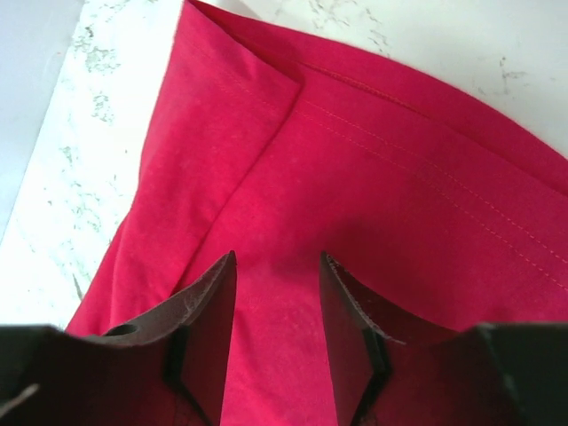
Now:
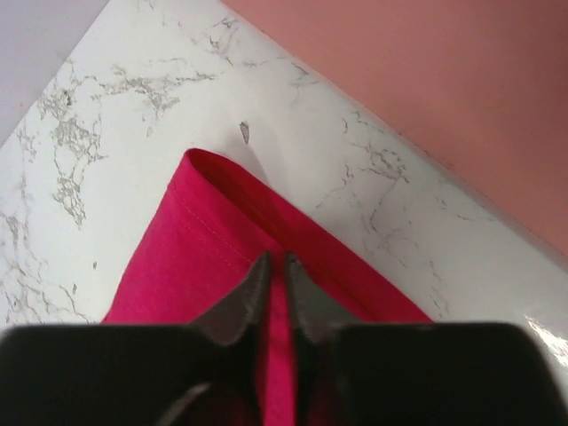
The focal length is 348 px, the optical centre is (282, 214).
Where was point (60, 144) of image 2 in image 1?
[90, 70]
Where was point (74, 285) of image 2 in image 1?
[114, 174]
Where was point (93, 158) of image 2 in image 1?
[114, 68]
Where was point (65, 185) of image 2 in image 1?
[97, 100]
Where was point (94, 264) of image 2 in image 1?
[125, 151]
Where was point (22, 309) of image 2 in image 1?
[83, 213]
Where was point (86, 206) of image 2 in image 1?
[114, 108]
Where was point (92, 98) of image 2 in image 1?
[106, 21]
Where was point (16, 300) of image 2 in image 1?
[78, 208]
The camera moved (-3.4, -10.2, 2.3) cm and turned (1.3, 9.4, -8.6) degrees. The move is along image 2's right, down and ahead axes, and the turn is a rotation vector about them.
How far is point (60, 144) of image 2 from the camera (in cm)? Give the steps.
In image 1: (90, 70)
Lens distortion: small
Without the rotation = (90, 70) rotated by (-1.3, -9.4, 8.6) degrees = (37, 30)
Disparity in y = 30 - 144 = -114 px
Pixels from centre = 30 - 214 = -184 px
Depth = (focal length × move down - pixels from centre × move ahead) / disparity = (348 × (-10.2) - (-184) × 2.3) / (-114) = (-3549.6 - (-423.2)) / (-114) = -3126.4 / (-114) = 27.4 cm
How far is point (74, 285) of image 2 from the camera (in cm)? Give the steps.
In image 1: (114, 174)
Lens distortion: small
Without the rotation = (114, 174) rotated by (-1.3, -9.4, 8.6) degrees = (46, 147)
Disparity in y = 147 - 285 = -138 px
Pixels from centre = 147 - 214 = -67 px
Depth = (focal length × move down - pixels from centre × move ahead) / disparity = (348 × (-10.2) - (-67) × 2.3) / (-138) = (-3549.6 - (-154.1)) / (-138) = -3395.5 / (-138) = 24.6 cm
